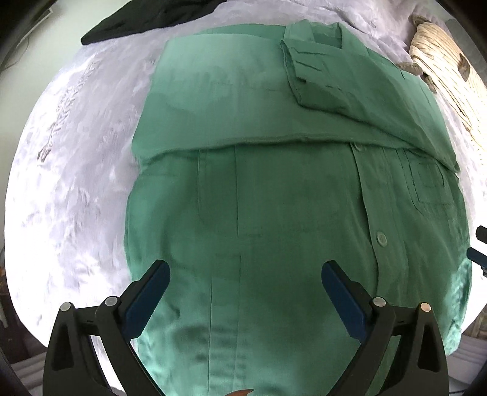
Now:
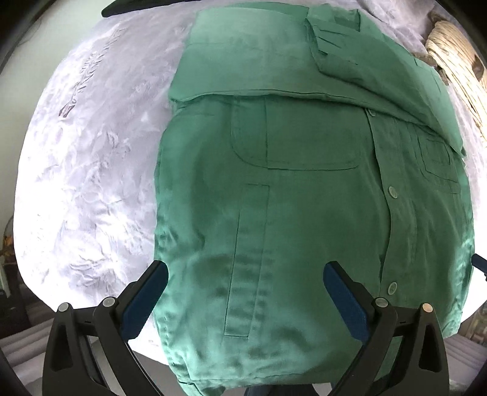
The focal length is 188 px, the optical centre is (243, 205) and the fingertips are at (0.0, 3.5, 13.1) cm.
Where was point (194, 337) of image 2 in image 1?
[181, 393]
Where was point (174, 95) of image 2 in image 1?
[137, 150]
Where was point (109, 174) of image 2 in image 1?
[84, 236]
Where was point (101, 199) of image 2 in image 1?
[80, 259]
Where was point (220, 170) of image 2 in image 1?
[188, 241]
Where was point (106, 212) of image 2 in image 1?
[86, 272]
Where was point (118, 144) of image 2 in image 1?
[89, 203]
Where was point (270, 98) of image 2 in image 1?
[241, 147]
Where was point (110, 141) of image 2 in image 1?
[82, 198]
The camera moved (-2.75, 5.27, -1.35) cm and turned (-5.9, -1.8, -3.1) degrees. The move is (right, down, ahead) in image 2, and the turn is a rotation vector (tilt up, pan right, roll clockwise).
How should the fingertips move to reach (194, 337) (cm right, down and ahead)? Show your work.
Match in image 1: (181, 393)
Lens distortion: too large to triangulate
Depth by eye ≈ 17.5 cm
Right of the camera ≈ -5.7 cm
Down from the camera ≈ 15.3 cm
From the fingertips = (right, down, depth) - fingertips = (-5.7, 15.3, 17.5) - (0.0, 3.5, 13.1) = (-5.7, 11.8, 4.4) cm
Between the fingers? no
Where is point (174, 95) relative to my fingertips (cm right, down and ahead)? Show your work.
Match in image 1: (137, 150)
Lens distortion: significant, but it mostly cancels in the depth
Without the rotation = (137, 150) rotated by (5.9, 1.8, 3.1) degrees = (145, 124)
Parallax in x = 145 - 174 = -29 px
Pixels from centre = 145 - 243 = -98 px
Depth = (focal length · move right - pixels from centre · move ahead) / parallax = (188 · (-2.75) - (-98) · (-1.35)) / (-29) = (-517 - 132.3) / (-29) = -649.3 / (-29) = 22.4 cm
Right of the camera ≈ -10.0 cm
Down from the camera ≈ -15.9 cm
From the fingertips = (right, down, depth) - fingertips = (-10.0, -15.9, 22.4) - (0.0, 3.5, 13.1) = (-10.0, -19.4, 9.3) cm
Between the fingers? no
